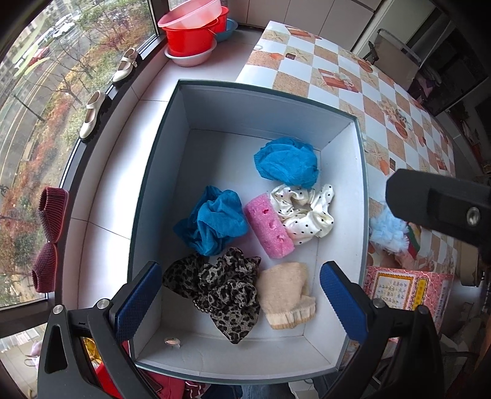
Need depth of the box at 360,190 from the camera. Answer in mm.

160 mm

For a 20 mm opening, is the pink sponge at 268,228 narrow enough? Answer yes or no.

no

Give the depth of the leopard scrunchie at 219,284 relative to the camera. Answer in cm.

17.6 cm

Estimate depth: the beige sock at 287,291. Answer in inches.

7.3 in

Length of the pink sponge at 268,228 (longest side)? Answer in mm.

68 mm

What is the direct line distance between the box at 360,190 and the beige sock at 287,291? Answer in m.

0.129 m

